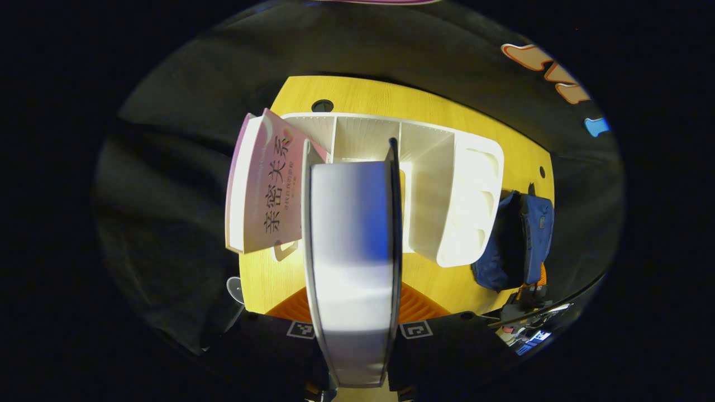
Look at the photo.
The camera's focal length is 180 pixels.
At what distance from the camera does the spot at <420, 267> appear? Approximately 37.5 centimetres.
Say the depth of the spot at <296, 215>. 22.3 centimetres, roughly.
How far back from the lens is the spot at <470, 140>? Around 20.1 centimetres.
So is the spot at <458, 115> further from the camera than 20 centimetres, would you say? yes
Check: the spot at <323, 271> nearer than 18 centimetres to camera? yes
